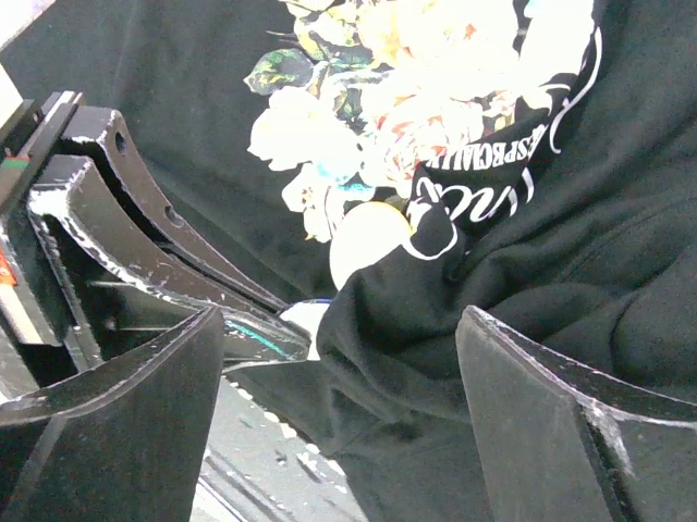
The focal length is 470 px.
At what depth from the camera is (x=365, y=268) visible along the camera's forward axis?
0.589 ft

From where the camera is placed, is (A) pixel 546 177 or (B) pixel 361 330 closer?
(B) pixel 361 330

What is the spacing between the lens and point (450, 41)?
24.9 centimetres

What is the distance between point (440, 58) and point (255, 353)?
0.179 meters

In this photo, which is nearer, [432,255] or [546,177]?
[432,255]

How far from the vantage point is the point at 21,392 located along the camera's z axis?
0.152 meters

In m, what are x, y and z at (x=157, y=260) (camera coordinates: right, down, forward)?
(-0.063, 0.000, 0.155)

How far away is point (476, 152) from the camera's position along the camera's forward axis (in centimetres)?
19.6

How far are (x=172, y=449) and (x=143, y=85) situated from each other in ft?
0.925

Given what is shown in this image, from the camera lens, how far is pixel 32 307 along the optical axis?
0.128m

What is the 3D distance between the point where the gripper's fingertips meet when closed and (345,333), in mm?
30

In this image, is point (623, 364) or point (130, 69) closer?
point (623, 364)

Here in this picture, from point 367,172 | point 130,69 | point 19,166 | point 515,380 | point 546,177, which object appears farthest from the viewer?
point 130,69

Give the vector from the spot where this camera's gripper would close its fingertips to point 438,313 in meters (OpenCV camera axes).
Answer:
(0.037, 0.003, 0.029)

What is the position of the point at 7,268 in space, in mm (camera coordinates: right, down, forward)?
(-86, 2, 117)

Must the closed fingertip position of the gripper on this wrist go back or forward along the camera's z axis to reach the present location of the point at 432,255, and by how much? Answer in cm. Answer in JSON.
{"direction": "forward", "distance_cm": 2.6}

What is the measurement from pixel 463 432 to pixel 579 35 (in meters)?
0.182

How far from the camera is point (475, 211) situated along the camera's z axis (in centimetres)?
20.6

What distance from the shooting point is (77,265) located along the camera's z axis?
0.138 m

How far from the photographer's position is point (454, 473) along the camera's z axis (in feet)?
0.732

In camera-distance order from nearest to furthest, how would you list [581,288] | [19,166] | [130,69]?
[19,166] < [581,288] < [130,69]

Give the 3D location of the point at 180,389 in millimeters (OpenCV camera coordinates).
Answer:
(-38, 29, 106)

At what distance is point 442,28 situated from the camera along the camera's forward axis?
251 mm

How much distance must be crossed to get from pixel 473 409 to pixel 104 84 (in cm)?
32.9

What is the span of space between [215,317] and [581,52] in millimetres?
179

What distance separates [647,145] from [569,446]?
0.180 meters

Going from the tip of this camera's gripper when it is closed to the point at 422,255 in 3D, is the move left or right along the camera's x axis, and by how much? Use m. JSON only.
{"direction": "right", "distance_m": 0.030}
